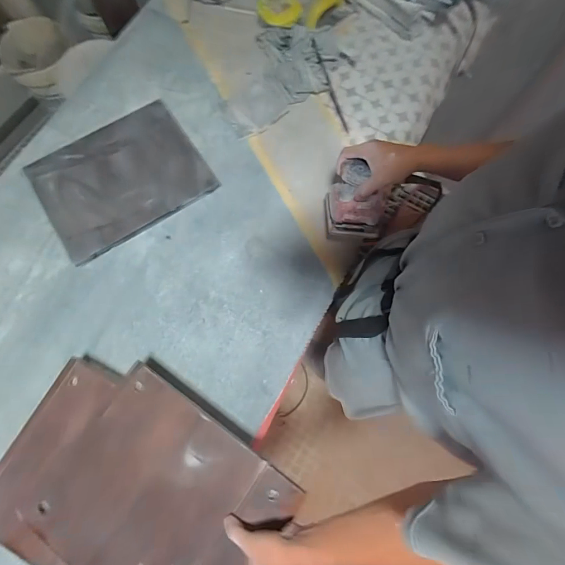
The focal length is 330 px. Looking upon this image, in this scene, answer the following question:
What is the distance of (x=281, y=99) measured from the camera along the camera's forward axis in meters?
0.85

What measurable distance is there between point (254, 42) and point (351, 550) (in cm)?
109.9

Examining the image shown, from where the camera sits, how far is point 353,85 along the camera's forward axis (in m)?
0.87

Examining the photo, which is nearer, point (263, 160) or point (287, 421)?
point (263, 160)

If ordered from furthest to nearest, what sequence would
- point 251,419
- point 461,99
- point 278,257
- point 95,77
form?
point 461,99 > point 95,77 > point 278,257 > point 251,419

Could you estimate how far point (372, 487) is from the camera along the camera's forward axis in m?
1.31

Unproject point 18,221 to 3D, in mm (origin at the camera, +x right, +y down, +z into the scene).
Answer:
(-613, -142, 773)

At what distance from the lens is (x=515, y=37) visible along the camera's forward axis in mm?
982

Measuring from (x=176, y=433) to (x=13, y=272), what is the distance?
52.1cm

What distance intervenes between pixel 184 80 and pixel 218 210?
38.7 cm

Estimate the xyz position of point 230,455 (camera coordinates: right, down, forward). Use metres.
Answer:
(-0.086, 0.288, 0.554)

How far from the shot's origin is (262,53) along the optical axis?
2.894 feet

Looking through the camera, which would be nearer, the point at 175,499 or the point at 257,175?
the point at 175,499

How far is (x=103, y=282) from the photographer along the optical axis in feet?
2.41

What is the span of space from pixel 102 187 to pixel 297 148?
47.1cm

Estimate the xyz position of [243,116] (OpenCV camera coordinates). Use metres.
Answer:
(-0.098, -0.418, 0.838)

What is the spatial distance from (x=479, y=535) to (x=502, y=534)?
0.113 feet

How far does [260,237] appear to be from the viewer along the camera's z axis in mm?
766

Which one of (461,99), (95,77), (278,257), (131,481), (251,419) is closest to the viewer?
(131,481)

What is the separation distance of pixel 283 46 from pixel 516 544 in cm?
103.7

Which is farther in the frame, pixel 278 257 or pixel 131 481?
pixel 278 257

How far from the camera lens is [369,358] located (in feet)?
1.75

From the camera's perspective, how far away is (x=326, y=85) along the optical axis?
0.85 metres
